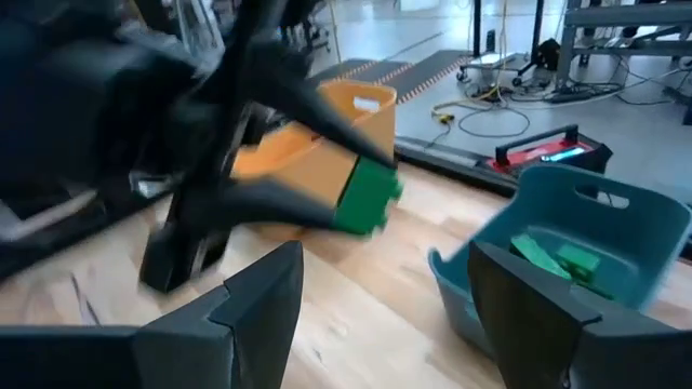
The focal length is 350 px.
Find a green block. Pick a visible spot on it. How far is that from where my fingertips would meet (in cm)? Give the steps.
Where the fingertips would meet: pixel (384, 255), depth ~ 10.9 cm
Green block: pixel (373, 188), depth ~ 15.5 cm
Ahead = object depth - fingertip depth = 15.5 - 10.9 = 4.6 cm
Right of the fingertips ~ 0.0 cm
Down from the fingertips ~ -2.2 cm
Distance = sqrt(ahead**2 + right**2 + down**2) = sqrt(4.6**2 + 0.0**2 + (-2.2)**2) = 5.1 cm
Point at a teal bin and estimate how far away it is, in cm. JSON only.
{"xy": [628, 228], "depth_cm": 33.4}
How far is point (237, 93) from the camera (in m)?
0.150
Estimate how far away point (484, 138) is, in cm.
227.5
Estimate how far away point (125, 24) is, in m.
0.133
